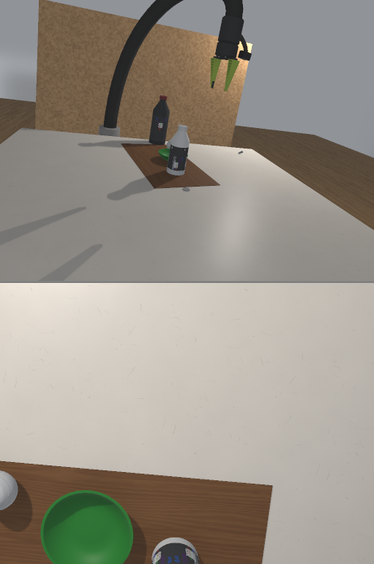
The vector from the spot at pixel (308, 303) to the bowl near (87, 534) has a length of 14.5 inches.
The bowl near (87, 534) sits 14.8 inches from the camera.
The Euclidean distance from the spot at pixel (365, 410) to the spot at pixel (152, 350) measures 10.0 inches.
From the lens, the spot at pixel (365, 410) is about 15.5 inches away.
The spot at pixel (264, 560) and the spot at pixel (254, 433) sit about 6.2 inches from each other.
